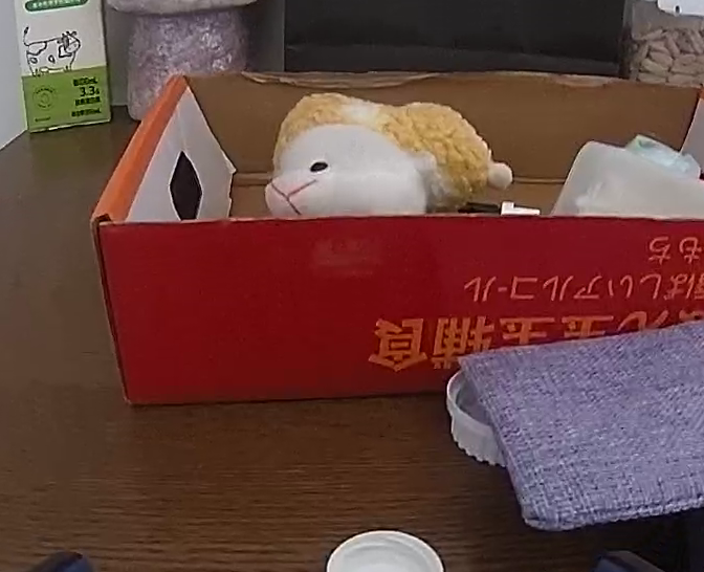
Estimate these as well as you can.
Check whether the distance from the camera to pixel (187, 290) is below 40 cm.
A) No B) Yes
B)
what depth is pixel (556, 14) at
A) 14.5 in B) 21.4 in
B)
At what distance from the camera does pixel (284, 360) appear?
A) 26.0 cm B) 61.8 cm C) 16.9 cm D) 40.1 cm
A)
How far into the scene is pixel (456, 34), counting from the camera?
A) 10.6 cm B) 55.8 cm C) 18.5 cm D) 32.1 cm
B)
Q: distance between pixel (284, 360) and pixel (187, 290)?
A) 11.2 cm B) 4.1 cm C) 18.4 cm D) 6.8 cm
B)
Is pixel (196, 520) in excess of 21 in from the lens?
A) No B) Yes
A)
